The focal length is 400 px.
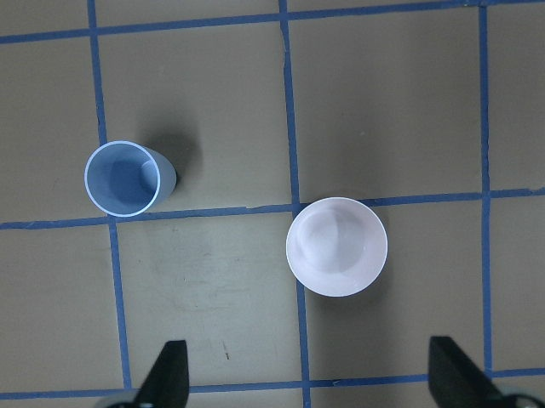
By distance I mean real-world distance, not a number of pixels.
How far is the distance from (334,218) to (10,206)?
425 mm

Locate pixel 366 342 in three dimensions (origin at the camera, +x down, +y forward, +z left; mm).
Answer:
(188, 533, -116)

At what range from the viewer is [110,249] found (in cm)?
52.7

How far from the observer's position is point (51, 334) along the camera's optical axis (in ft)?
1.787

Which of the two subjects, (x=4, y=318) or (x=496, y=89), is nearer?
(x=496, y=89)

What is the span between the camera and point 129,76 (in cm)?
49.7

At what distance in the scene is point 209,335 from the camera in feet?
1.758

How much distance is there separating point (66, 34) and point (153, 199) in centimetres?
25.4

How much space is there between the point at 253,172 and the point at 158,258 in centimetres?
17.0

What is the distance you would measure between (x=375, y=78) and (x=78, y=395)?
1.905ft

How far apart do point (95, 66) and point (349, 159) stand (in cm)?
33.8

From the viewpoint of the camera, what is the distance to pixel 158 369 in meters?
0.120

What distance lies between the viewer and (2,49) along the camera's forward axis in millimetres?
495

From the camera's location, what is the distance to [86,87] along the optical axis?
50.0 centimetres

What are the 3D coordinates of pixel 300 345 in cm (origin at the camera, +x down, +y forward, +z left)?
(19.1, 53.4, -2.8)

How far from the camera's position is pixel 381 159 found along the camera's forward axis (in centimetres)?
50.0

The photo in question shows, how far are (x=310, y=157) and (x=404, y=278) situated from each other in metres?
0.200

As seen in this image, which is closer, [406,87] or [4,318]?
[406,87]

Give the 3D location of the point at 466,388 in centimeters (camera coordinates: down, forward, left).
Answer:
(5.2, 11.2, -5.2)

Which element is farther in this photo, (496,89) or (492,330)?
(492,330)

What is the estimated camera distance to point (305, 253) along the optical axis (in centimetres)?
51.3
